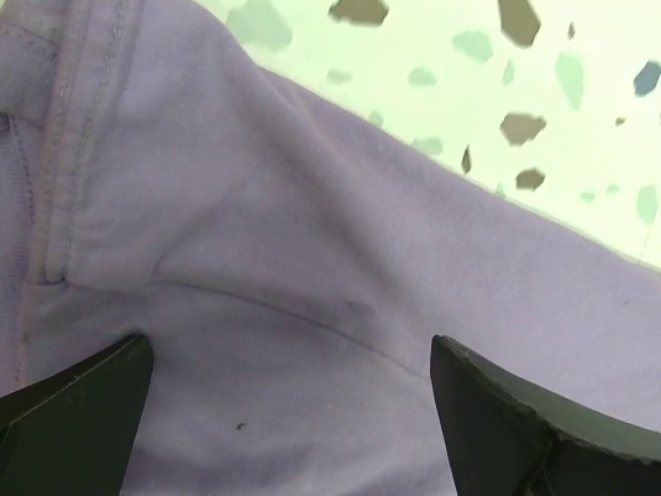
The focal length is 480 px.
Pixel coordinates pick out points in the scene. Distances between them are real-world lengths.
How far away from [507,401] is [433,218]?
0.09m

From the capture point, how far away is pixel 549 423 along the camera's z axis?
0.265 feet

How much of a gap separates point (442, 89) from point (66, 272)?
133 millimetres

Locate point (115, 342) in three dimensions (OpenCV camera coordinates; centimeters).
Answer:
(-6.4, 2.8, 13.9)

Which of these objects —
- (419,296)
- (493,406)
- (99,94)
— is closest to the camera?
(493,406)

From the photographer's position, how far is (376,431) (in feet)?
0.60

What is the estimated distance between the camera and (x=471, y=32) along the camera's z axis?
169mm

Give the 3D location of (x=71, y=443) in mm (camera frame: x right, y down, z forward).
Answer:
(-53, 40, 95)

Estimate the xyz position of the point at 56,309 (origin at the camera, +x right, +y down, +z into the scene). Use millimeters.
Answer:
(-76, 17, 130)

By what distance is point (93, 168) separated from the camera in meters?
0.13

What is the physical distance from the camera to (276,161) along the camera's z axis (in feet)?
0.48

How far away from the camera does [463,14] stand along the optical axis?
0.17 m

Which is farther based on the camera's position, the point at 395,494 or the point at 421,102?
the point at 395,494

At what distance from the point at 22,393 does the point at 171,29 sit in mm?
97

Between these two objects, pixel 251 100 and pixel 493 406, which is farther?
pixel 251 100

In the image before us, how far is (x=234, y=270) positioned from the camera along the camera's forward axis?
5.84 inches

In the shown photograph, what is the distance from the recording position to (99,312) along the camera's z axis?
13.6cm

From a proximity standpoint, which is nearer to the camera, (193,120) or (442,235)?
(193,120)

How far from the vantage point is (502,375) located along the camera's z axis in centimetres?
10.7

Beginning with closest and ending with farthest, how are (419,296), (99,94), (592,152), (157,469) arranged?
(99,94) → (157,469) → (419,296) → (592,152)

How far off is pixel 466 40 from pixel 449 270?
81 millimetres

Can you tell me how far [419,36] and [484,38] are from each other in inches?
1.04

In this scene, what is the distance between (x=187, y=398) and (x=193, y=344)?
1.9 cm
